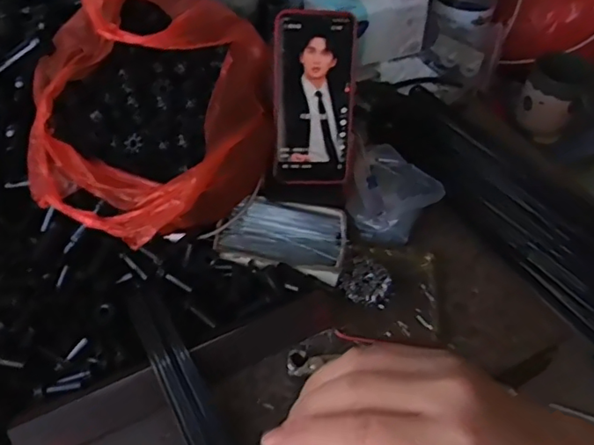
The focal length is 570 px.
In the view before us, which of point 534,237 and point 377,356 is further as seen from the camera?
point 534,237

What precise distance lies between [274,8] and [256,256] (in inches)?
16.16

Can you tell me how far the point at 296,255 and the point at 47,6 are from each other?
41.2 cm

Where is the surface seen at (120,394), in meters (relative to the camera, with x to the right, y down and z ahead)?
(-0.144, 0.140, 0.449)

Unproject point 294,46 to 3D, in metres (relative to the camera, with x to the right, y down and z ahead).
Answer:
(-0.003, -0.168, 0.549)

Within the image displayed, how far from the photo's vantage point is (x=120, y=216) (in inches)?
19.47

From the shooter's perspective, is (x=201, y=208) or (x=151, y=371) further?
(x=201, y=208)

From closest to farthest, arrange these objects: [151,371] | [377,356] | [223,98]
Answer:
[377,356], [151,371], [223,98]

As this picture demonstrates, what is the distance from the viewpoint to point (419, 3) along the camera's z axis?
0.777 meters

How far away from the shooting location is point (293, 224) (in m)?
0.586

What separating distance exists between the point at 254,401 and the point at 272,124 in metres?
0.263

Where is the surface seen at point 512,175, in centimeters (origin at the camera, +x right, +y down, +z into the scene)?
(23.5, -5.1, 63.1)

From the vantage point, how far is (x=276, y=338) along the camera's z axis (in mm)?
521

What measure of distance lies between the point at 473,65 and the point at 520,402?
65.0cm

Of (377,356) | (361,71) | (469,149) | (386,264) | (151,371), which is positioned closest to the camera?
(377,356)

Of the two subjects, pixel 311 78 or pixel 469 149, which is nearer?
pixel 311 78

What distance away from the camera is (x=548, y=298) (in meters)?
0.587

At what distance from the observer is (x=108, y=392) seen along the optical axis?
1.464ft

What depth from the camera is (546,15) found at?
887 mm

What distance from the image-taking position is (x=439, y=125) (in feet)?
2.219

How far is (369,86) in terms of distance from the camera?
0.793 m

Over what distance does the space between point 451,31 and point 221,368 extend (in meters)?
0.604

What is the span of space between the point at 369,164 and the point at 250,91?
17.7 centimetres
